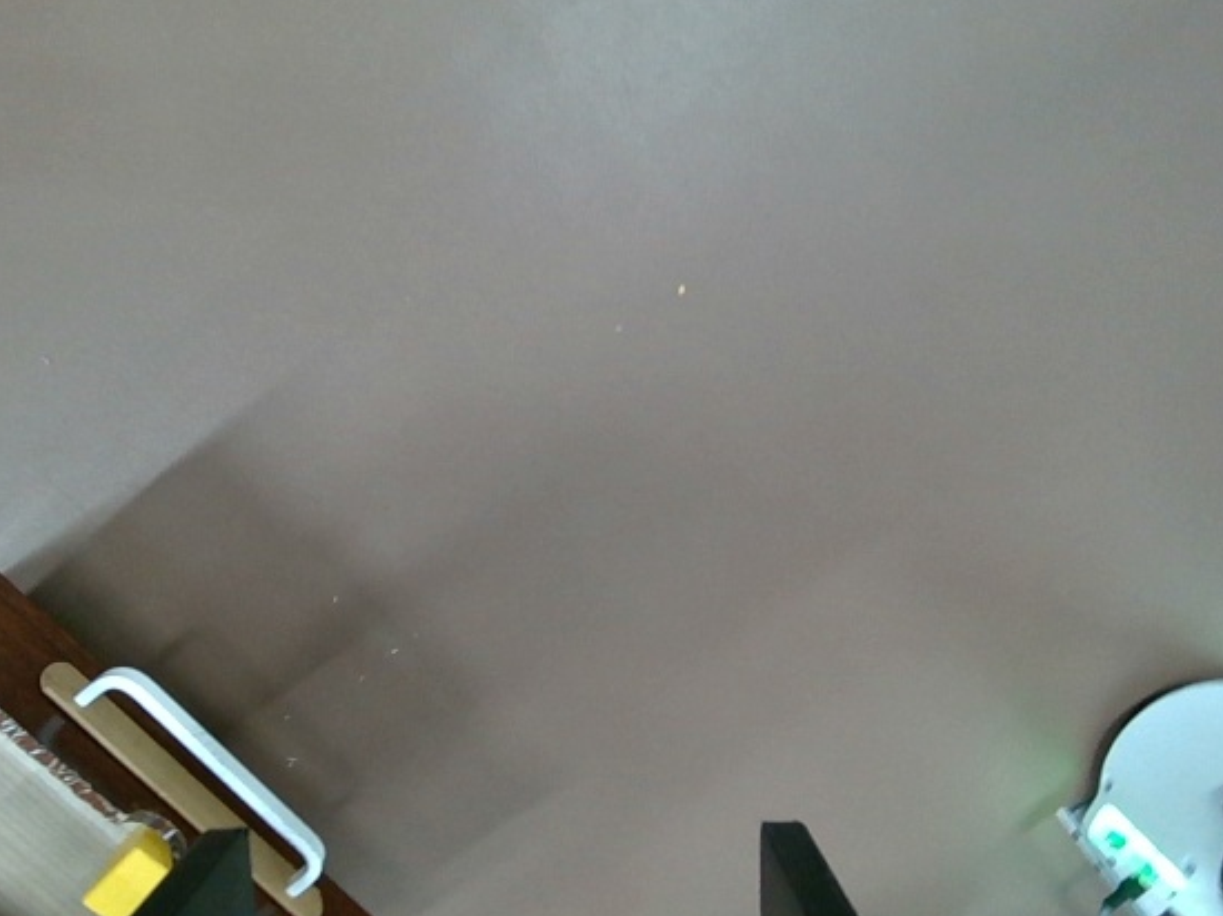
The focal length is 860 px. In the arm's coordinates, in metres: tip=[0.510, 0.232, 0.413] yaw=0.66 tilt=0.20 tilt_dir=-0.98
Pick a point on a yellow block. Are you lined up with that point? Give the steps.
Yellow block: at (127, 877)
Spot straight below the gripper: (551, 422)
Gap right in the picture ≈ -0.228 m
Gap up in the picture ≈ -0.210 m
Picture right, in the arm's axes = (cos(yaw), sin(yaw)) = (cos(0.66), sin(0.66)) = (0.790, 0.613)
Picture up, in the arm's axes = (-sin(yaw), cos(yaw)) = (-0.613, 0.790)
Move = gap right × picture right + gap up × picture up = -0.228 × (0.790, 0.613) + (-0.210) × (-0.613, 0.790) = (-0.051, -0.306) m
Target = tip + move = (0.510, 0.232) + (-0.051, -0.306) = (0.459, -0.074) m
Distance to move = √((-0.051)² + (-0.306)²) = 0.310 m
Lined up (within 0.02 m)? 0.310 ≥ 0.02, so no
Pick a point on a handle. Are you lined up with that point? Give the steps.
Handle: at (207, 759)
Spot straight below the gripper: (551, 422)
Gap right in the picture ≈ -0.185 m
Gap up in the picture ≈ -0.152 m
Picture right, in the arm's axes = (cos(yaw), sin(yaw)) = (cos(0.66), sin(0.66)) = (0.790, 0.613)
Picture up, in the arm's axes = (-sin(yaw), cos(yaw)) = (-0.613, 0.790)
Move = gap right × picture right + gap up × picture up = -0.185 × (0.790, 0.613) + (-0.152) × (-0.613, 0.790) = (-0.053, -0.233) m
Target = tip + move = (0.510, 0.232) + (-0.053, -0.233) = (0.457, -0.001) m
Distance to move = √((-0.053)² + (-0.233)²) = 0.239 m
Lined up (within 0.02 m)? 0.239 ≥ 0.02, so no
